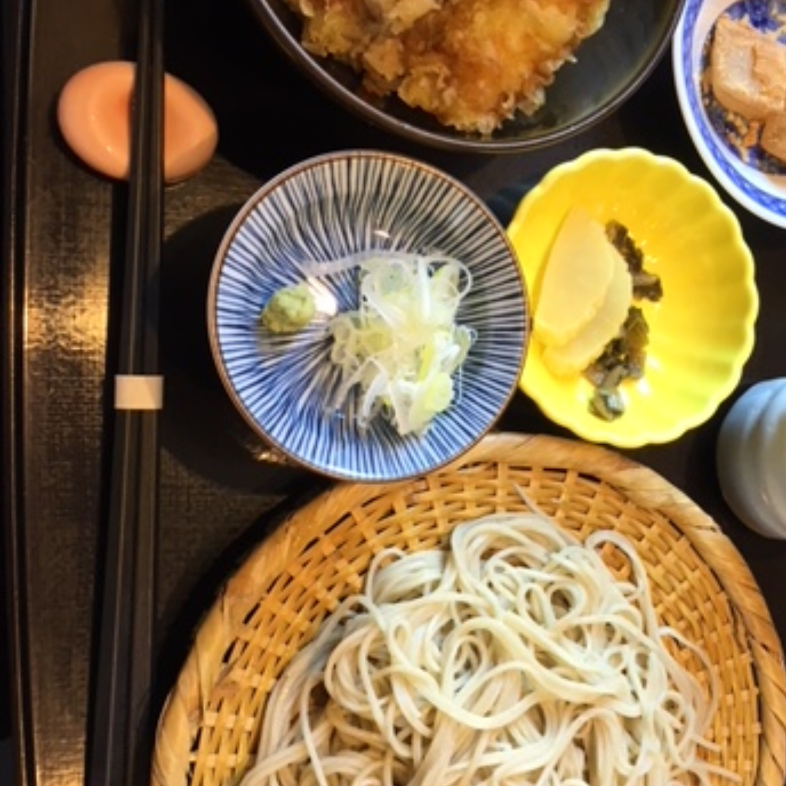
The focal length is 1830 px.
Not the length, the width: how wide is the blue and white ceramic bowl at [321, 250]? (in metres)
0.089 metres.
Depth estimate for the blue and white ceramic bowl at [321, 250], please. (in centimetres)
50.0 centimetres.
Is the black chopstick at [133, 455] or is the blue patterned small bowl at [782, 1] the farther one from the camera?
The blue patterned small bowl.
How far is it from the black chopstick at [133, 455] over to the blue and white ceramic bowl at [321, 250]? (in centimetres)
7.6 centimetres.
